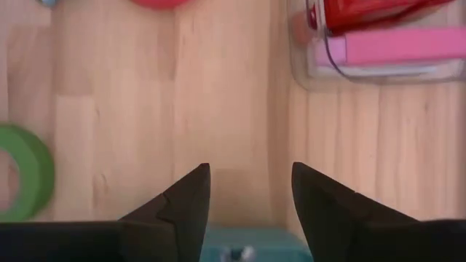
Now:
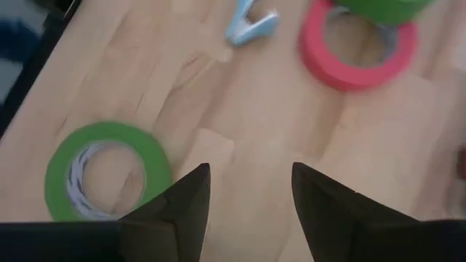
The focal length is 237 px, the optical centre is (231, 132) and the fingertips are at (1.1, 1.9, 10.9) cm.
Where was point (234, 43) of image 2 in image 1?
[47, 2]
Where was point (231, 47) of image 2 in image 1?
[48, 7]
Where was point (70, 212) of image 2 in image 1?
out of view
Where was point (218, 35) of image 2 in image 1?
[27, 2]
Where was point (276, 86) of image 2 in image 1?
[108, 29]
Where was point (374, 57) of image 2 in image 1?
out of view
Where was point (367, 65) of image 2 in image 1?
out of view
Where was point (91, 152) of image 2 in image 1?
out of view
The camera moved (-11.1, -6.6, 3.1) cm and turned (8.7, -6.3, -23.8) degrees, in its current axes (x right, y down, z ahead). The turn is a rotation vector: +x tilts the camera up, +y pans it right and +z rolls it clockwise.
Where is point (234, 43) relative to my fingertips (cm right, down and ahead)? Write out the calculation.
Same point in image 1: (47, 2)
Lens distortion: small
Corrected for the turn = (47, 2) rotated by (-8.7, 6.3, 23.8) degrees = (148, 3)
Shift in x = 148 - 234 = -86 px
Pixels from centre = 148 - 231 = -83 px
Depth = (focal length * move right - pixels from centre * move ahead) / shift = (237 * (-11.1) - (-83) * 3.1) / (-86) = (-2630.7 - (-257.3)) / (-86) = -2373.4 / (-86) = 27.6 cm
Right of the camera = (x - centre x) * depth / focal length = (234 - 231) * 27.6 / 237 = 0.3 cm
Down from the camera = (y - centre y) * depth / focal length = (43 - 132) * 27.6 / 237 = -10.4 cm
From the fingertips = (right, down, depth) - fingertips = (0.3, -10.4, 27.6) - (1.1, 1.9, 10.9) = (-0.8, -12.3, 16.7) cm
If I closed now, would that point be between the fingertips? no
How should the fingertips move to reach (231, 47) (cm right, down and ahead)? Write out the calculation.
Same point in image 1: (48, 7)
Lens distortion: small
Corrected for the turn = (48, 7) rotated by (-8.7, 6.3, 23.8) degrees = (147, 7)
Shift in x = 147 - 231 = -84 px
Pixels from centre = 147 - 231 = -84 px
Depth = (focal length * move right - pixels from centre * move ahead) / shift = (237 * (-11.1) - (-84) * 3.1) / (-84) = (-2630.7 - (-260.4)) / (-84) = -2370.3 / (-84) = 28.2 cm
Right of the camera = (x - centre x) * depth / focal length = (231 - 231) * 28.2 / 237 = 0.0 cm
Down from the camera = (y - centre y) * depth / focal length = (47 - 132) * 28.2 / 237 = -10.1 cm
From the fingertips = (right, down, depth) - fingertips = (0.0, -10.1, 28.2) - (1.1, 1.9, 10.9) = (-1.1, -12.0, 17.3) cm
If I closed now, would that point be between the fingertips? no
